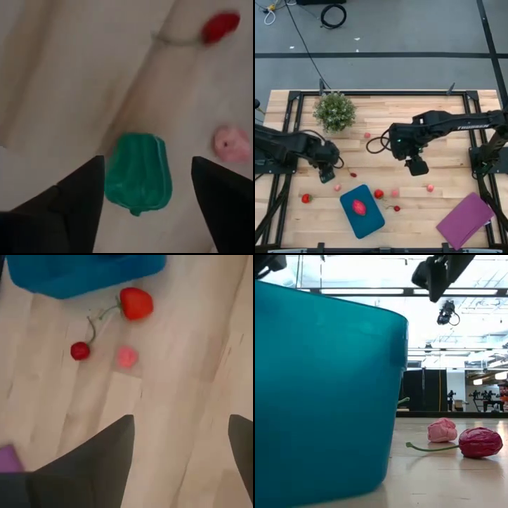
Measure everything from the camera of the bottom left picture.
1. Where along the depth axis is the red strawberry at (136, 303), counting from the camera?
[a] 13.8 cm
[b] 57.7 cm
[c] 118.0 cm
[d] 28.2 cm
[d] 28.2 cm
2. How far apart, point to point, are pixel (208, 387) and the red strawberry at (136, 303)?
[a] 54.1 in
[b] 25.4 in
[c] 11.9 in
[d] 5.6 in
[d] 5.6 in
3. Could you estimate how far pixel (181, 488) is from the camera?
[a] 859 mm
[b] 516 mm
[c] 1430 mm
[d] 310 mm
[d] 310 mm
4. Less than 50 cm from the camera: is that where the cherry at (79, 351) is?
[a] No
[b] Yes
[b] Yes
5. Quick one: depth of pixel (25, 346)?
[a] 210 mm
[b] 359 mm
[b] 359 mm
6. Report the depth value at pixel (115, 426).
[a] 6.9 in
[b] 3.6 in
[b] 3.6 in
